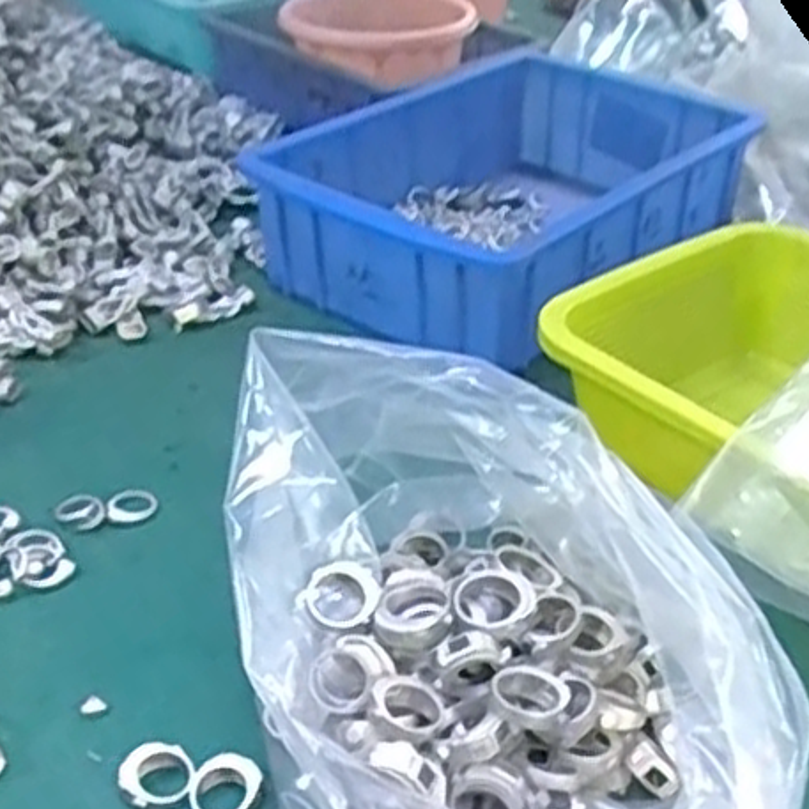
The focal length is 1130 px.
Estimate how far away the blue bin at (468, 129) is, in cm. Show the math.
Endpoints: (289, 294), (755, 116)
Physical size ~ 32.0 cm
Size in pixels = sqrt((755 - 289)**2 + (294 - 116)**2) = 499 px
Depth = focal length * physical size / size in pixels = 1130 * 32.0 / 499 = 72.5 cm
